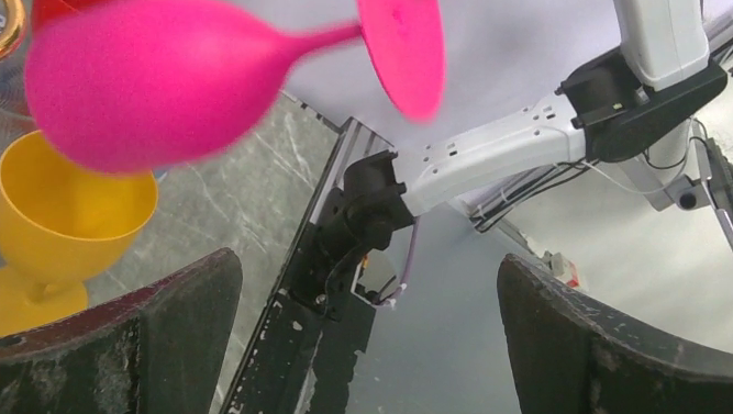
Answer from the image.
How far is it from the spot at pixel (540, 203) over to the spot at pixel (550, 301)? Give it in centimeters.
101.7
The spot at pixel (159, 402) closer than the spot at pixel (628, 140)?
yes
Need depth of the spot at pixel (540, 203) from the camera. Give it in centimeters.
105.4
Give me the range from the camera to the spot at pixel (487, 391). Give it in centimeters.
63.2
